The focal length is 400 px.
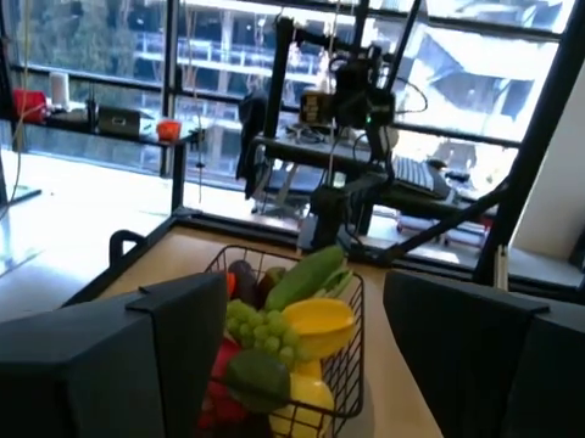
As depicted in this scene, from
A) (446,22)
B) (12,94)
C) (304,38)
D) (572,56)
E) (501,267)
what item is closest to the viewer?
(572,56)

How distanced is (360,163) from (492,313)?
4.277 ft

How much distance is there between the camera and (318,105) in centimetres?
82.3

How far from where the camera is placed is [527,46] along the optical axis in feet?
10.533

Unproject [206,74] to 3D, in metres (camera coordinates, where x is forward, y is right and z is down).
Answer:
(3.572, -0.792, -1.320)

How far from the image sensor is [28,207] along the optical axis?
272.5cm

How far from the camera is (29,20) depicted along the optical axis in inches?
131.75

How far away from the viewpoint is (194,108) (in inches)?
144.36

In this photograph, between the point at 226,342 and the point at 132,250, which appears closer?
the point at 226,342

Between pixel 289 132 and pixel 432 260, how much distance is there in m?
0.872

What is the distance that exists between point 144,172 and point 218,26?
1.481 metres

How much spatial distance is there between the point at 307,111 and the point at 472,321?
31.59 inches

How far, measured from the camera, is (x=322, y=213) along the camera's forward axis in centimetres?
96.5

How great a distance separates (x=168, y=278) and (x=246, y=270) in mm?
246

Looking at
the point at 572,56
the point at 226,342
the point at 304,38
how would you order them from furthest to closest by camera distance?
the point at 304,38, the point at 572,56, the point at 226,342

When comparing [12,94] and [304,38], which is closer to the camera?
[304,38]

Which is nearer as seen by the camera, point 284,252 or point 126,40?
point 284,252

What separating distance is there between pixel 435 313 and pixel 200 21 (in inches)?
151.80

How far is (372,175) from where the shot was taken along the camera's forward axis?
1.092m

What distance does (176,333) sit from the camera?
0.067 m

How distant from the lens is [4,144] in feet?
10.872

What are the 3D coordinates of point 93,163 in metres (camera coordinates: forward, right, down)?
(3.598, -1.879, -0.522)

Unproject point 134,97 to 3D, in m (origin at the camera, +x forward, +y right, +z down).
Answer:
(3.634, -1.492, -1.143)
